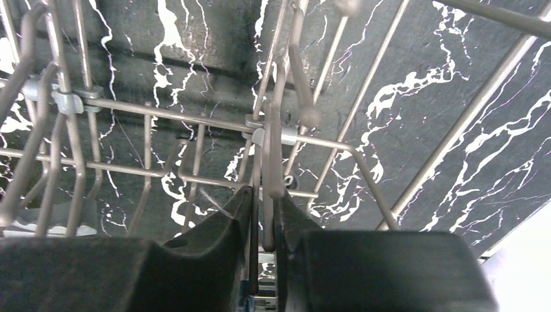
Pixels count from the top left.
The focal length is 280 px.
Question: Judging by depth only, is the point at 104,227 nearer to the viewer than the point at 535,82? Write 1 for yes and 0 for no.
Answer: 0

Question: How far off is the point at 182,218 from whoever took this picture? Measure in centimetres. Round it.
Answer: The distance between the lens and the point at 182,218 is 26 cm.

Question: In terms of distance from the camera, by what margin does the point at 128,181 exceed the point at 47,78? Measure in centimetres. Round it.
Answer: The range offset of the point at 128,181 beyond the point at 47,78 is 12 cm.

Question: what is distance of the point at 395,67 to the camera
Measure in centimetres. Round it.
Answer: The point at 395,67 lies at roughly 19 cm from the camera.

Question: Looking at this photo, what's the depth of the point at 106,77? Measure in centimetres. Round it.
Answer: The point at 106,77 lies at roughly 18 cm from the camera.

